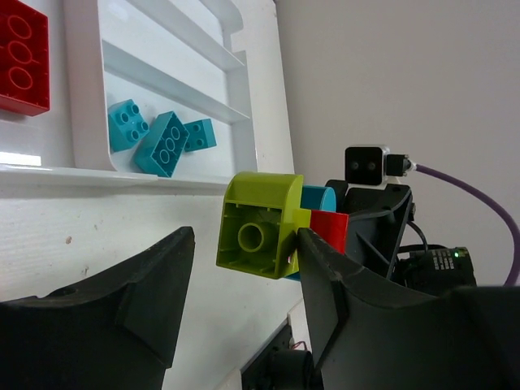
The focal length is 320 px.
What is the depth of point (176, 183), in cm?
31.0
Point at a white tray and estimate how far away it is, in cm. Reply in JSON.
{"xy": [158, 53], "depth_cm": 33.6}
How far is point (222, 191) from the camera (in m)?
0.434
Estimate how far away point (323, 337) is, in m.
0.092
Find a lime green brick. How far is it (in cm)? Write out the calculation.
Position in the image: (262, 214)
Opposite edges: (259, 275), (271, 174)
Size in the image = √((271 − 259)² + (275 − 174)²) = 102 px
Real size ≈ 4.6 cm
Depth = focal length × real size / size in the image = 320 × 4.6 / 102 = 14.4 cm
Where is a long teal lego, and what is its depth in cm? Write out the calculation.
Position in the image: (128, 127)
Opposite edges: (119, 102), (132, 146)
Size in the image = √((132 − 119)² + (146 − 102)²) = 46 px
Real size ≈ 3.6 cm
Depth = focal length × real size / size in the image = 320 × 3.6 / 46 = 25.0 cm
